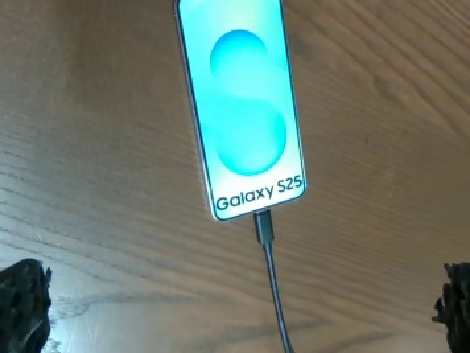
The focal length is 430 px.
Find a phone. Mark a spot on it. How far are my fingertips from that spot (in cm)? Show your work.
Where the fingertips would meet: at (240, 288), depth ≈ 9.5 cm
Phone: at (231, 28), depth ≈ 26.4 cm
Forward = object depth − fingertip depth = 26.4 − 9.5 = 16.9 cm
Right of the fingertips ≈ -0.7 cm
Down from the fingertips ≈ -10.0 cm
Straight-line distance = √(forward² + right² + down²) = √(16.9² + (-0.7)² + (-10.0)²) = 19.6 cm
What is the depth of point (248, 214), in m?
0.295
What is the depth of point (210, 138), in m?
0.269
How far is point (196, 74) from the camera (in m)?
0.260
